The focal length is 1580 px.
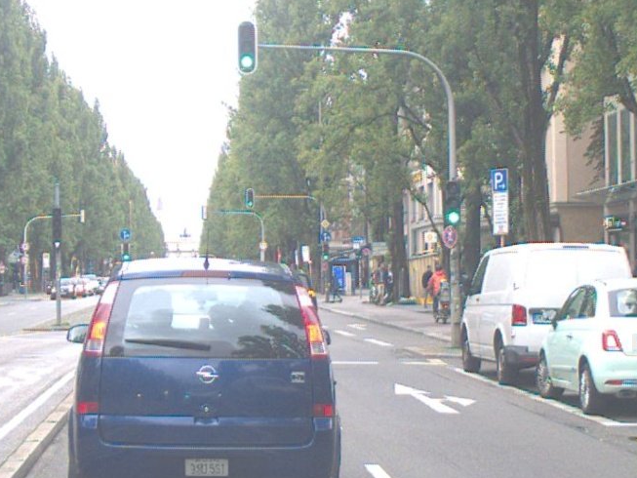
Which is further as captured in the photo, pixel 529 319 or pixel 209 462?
pixel 529 319

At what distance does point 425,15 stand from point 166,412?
43.3 m

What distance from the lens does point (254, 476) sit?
29.4 ft

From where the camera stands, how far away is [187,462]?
29.1 feet

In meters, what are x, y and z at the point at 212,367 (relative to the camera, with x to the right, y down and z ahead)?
(-0.61, 0.70, 8.94)

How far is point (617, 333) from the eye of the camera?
17.9 m

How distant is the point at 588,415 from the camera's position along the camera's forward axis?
701 inches

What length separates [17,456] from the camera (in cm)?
1228

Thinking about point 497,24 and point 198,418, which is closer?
point 198,418

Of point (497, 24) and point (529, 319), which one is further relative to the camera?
point (497, 24)

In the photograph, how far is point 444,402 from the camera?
62.9ft

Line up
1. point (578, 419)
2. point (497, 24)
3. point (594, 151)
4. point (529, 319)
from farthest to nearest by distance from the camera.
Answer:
point (594, 151) → point (497, 24) → point (529, 319) → point (578, 419)

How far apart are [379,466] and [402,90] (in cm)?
4979

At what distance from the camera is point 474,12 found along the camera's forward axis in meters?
45.4

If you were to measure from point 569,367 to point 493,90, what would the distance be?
26.2 m

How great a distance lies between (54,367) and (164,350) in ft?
50.4

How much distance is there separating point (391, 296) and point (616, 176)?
14205 millimetres

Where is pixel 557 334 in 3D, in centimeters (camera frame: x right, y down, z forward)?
(297, 113, 1983)

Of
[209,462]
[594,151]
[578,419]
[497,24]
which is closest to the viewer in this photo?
[209,462]

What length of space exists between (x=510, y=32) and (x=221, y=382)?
36.9 m

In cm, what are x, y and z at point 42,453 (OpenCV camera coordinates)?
(-226, 167, 1276)

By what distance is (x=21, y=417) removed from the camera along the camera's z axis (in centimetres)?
1549

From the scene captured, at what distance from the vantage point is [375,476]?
39.6 feet
